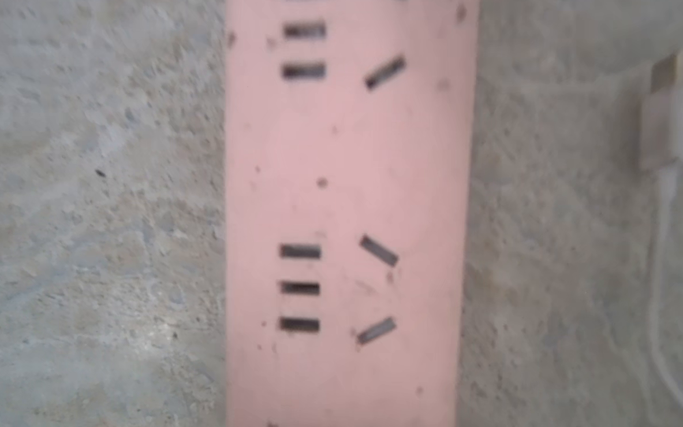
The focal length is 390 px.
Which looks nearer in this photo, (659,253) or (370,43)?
(370,43)

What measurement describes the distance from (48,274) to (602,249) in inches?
5.83

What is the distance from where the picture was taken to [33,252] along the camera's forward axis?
10.6cm

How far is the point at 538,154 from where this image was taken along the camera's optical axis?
0.333 feet

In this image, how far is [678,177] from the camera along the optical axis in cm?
10.0

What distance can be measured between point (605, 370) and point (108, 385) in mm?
135

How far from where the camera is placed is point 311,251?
0.215 ft

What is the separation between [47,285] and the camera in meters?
0.11

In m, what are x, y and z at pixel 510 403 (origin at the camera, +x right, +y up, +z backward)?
(0.045, -0.047, -0.097)

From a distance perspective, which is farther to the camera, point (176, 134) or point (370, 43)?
point (176, 134)

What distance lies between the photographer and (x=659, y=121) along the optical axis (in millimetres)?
100

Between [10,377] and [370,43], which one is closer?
[370,43]

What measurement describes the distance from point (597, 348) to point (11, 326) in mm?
160

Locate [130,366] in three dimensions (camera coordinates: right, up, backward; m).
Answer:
(-0.059, -0.040, -0.103)

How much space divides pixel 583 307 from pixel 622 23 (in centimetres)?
6.5

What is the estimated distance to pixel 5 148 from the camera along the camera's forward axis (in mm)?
109

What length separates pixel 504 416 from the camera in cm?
9.7

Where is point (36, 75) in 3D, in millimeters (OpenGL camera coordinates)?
(-82, 34, -110)

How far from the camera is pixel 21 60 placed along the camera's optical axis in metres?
0.11
